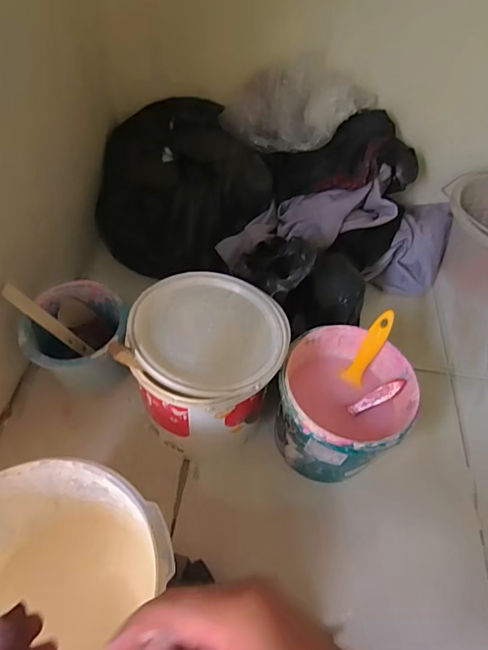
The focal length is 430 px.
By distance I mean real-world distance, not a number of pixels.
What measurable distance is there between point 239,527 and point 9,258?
451 millimetres

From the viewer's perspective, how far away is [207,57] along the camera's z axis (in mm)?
719

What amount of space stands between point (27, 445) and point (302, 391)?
38.2cm

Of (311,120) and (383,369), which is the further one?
(311,120)

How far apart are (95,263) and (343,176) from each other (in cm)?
44.5

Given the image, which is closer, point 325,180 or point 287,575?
point 287,575

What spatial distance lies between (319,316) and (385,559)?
33.0 cm

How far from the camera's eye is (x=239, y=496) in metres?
0.567

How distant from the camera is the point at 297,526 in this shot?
54.8 centimetres

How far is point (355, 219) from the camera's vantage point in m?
0.726

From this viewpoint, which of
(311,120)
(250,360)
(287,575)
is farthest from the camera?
(311,120)

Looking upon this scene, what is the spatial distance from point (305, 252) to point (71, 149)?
408mm

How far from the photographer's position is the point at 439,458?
0.619m

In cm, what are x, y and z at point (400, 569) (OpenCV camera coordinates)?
(19.4, 30.2, 53.7)

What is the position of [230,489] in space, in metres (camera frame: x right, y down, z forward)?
(-0.018, 0.217, 0.572)

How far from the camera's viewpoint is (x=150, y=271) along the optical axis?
720 millimetres

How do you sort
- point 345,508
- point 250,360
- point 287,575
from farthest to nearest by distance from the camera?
1. point 345,508
2. point 287,575
3. point 250,360

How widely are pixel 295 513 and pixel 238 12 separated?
0.754 meters

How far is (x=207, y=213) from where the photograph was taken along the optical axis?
0.708 m

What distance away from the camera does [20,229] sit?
564 mm

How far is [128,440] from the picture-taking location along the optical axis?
58.7 centimetres

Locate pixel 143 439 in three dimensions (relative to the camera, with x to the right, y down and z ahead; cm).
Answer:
(-13.7, 15.6, 58.7)
